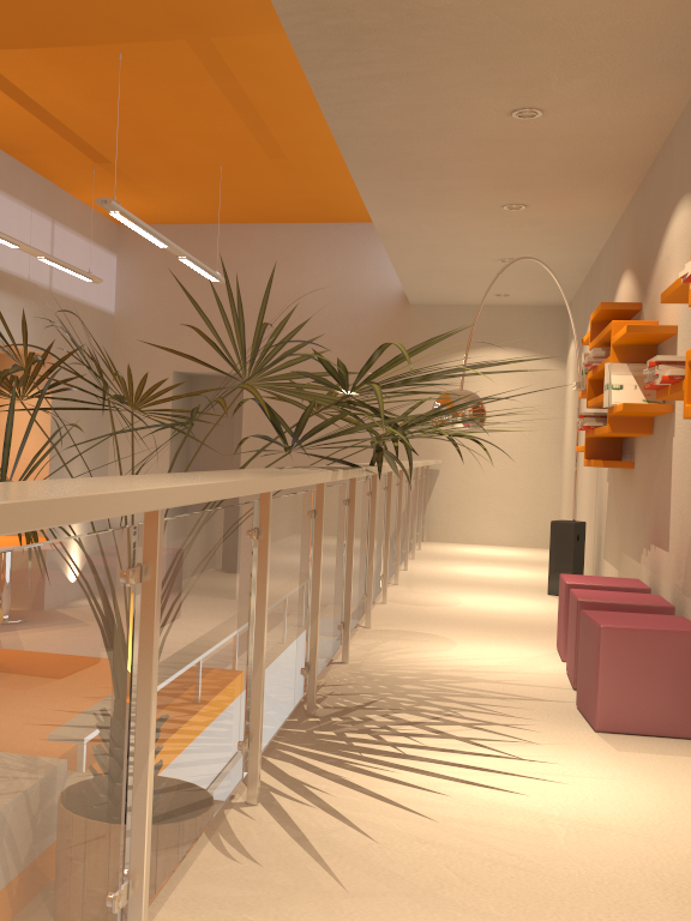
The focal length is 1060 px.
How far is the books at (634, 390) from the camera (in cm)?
513.2
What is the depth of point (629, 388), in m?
5.162
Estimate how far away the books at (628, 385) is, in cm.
520.6
